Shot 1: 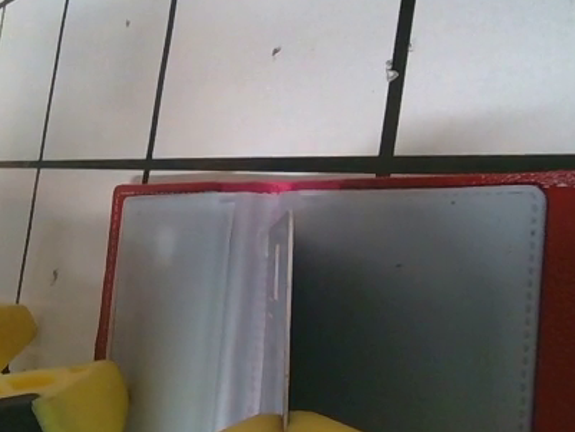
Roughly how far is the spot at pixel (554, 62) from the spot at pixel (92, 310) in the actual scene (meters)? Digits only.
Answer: 0.173
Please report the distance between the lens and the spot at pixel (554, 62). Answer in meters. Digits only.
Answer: 0.102
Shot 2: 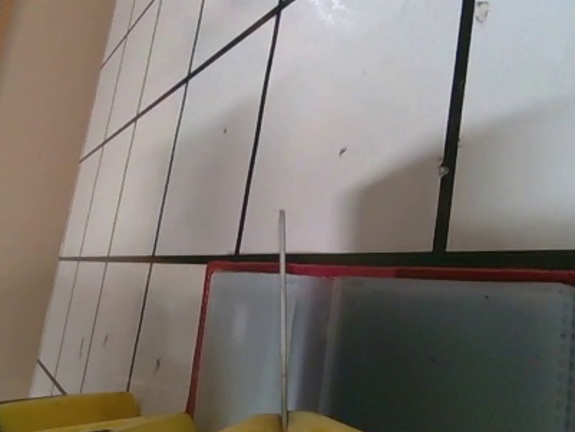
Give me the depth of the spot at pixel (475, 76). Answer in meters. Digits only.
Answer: 0.125
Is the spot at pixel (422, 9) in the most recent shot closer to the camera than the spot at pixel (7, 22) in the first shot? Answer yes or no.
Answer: Yes.
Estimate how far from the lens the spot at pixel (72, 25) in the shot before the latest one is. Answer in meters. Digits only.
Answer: 0.263
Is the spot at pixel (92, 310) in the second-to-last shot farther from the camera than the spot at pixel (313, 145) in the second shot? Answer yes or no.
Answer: Yes.
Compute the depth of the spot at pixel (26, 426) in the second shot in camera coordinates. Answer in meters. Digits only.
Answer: 0.235
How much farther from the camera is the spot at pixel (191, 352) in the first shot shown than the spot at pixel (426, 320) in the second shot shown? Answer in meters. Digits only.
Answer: 0.036
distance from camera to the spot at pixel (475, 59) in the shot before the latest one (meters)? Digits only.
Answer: 0.113
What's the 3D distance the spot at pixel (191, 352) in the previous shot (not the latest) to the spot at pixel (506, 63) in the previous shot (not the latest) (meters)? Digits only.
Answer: 0.100
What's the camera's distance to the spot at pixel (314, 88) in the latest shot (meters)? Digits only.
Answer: 0.185
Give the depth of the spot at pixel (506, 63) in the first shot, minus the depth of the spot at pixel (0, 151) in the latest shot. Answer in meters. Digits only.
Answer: -0.486
